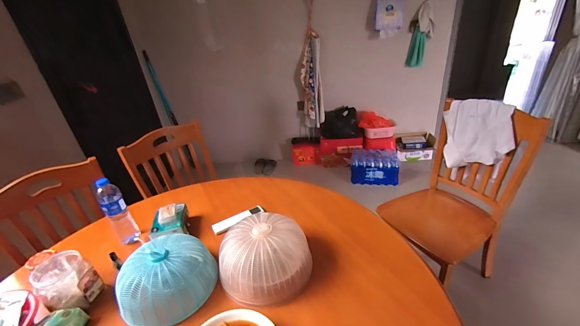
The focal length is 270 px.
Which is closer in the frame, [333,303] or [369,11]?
[333,303]

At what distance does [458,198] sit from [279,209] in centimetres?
96.4

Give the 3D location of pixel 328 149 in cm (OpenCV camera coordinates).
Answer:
(34.5, -11.7, 241.3)

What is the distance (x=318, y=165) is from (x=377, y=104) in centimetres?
78.6

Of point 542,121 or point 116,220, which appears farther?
point 542,121

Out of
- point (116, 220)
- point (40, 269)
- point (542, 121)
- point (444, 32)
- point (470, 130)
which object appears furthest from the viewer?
point (444, 32)

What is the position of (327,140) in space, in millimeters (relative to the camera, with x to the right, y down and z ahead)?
(331, -204, 2423)

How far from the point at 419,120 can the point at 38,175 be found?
2576 mm

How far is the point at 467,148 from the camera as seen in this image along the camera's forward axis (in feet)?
4.08

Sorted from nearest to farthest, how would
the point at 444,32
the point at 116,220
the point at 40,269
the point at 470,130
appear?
the point at 40,269 → the point at 116,220 → the point at 470,130 → the point at 444,32

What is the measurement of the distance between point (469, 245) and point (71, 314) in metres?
1.42

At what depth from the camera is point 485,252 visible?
131.4 cm

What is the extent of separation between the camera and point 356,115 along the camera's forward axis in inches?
92.41

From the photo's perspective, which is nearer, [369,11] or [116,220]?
[116,220]

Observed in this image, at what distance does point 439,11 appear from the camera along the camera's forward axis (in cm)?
203.1

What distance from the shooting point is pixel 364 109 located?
2555 mm

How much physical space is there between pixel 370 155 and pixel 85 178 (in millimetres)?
1915

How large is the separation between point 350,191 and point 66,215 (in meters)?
1.96

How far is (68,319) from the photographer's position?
2.020 ft

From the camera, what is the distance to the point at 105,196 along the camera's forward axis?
33.31 inches

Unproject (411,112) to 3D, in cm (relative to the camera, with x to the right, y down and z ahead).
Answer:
(109.0, -45.2, 243.0)

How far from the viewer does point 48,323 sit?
0.59m

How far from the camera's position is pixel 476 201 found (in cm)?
129.2
